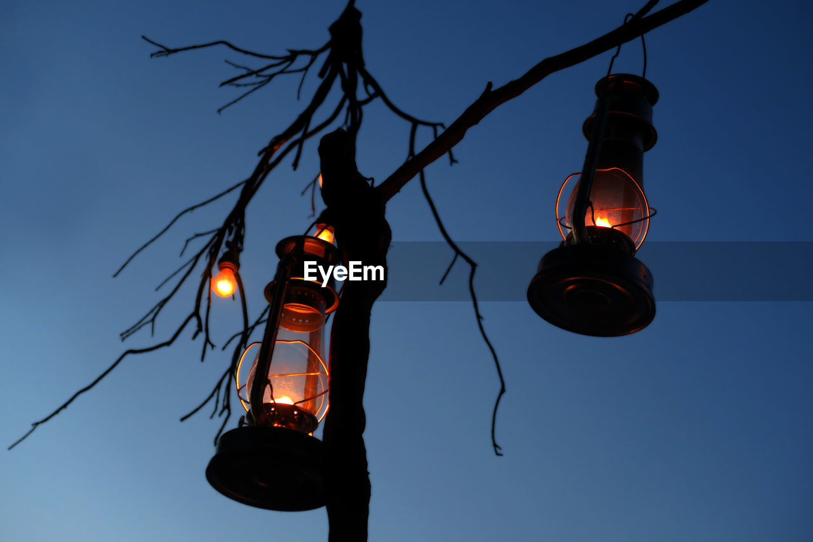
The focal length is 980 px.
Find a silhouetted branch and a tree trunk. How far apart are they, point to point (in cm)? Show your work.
Silhouetted branch: pixel (474, 304), depth ≈ 105.5 cm
Tree trunk: pixel (349, 335), depth ≈ 99.7 cm
Offset across the image ≈ 13.5 cm
Depth offset = 105.5 - 99.7 = 5.8 cm
Distance = √(offset across the image² + depth offset²) = √(13.5² + 5.8²) = 14.7 cm
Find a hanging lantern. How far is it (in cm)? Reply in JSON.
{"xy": [282, 388], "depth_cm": 113.3}
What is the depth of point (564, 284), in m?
0.990
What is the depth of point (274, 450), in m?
0.948
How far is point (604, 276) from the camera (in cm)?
95.8
